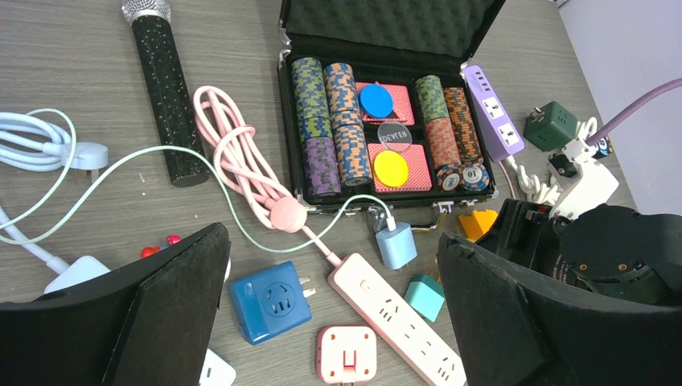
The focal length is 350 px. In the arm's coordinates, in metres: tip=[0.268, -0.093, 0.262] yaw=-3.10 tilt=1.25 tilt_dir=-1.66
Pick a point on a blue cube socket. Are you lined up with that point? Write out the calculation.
Blue cube socket: at (269, 299)
Going straight down, the gripper lands at: (258, 281)
Offset right in the picture ≈ 0.011 m
Offset up in the picture ≈ -0.015 m
Picture right, in the arm's axes = (cos(yaw), sin(yaw)) = (cos(-3.10), sin(-3.10)) = (-0.999, -0.042)
Picture up, in the arm's axes = (-sin(yaw), cos(yaw)) = (0.042, -0.999)
Move = offset right × picture right + offset up × picture up = 0.011 × (-0.999, -0.042) + (-0.015) × (0.042, -0.999) = (-0.012, 0.015) m
New position = tip + move = (0.268, -0.093) + (-0.012, 0.015) = (0.256, -0.078) m
Distance to move = √((-0.012)² + 0.015²) = 0.019 m
Lined up (within 0.02 m)? 0.019 < 0.02, so yes
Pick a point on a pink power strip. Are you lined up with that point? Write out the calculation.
Pink power strip: at (359, 283)
Going straight down, the gripper lands at: (258, 281)
Offset right in the picture ≈ 0.116 m
Offset up in the picture ≈ 0.005 m
Picture right, in the arm's axes = (cos(yaw), sin(yaw)) = (cos(-3.10), sin(-3.10)) = (-0.999, -0.042)
Picture up, in the arm's axes = (-sin(yaw), cos(yaw)) = (0.042, -0.999)
Move = offset right × picture right + offset up × picture up = 0.116 × (-0.999, -0.042) + 0.005 × (0.042, -0.999) = (-0.116, -0.010) m
New position = tip + move = (0.268, -0.093) + (-0.116, -0.010) = (0.152, -0.103) m
Distance to move = √((-0.116)² + (-0.010)²) = 0.116 m
Lined up (within 0.02 m)? 0.116 ≥ 0.02, so no
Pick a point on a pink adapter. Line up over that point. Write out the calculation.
Pink adapter: at (347, 342)
Going straight down, the gripper lands at: (258, 281)
Offset right in the picture ≈ 0.108 m
Offset up in the picture ≈ -0.056 m
Picture right, in the arm's axes = (cos(yaw), sin(yaw)) = (cos(-3.10), sin(-3.10)) = (-0.999, -0.042)
Picture up, in the arm's axes = (-sin(yaw), cos(yaw)) = (0.042, -0.999)
Move = offset right × picture right + offset up × picture up = 0.108 × (-0.999, -0.042) + (-0.056) × (0.042, -0.999) = (-0.110, 0.051) m
New position = tip + move = (0.268, -0.093) + (-0.110, 0.051) = (0.158, -0.042) m
Distance to move = √((-0.110)² + 0.051²) = 0.121 m
Lined up to begin with (within 0.02 m)? 0.121 ≥ 0.02, so no
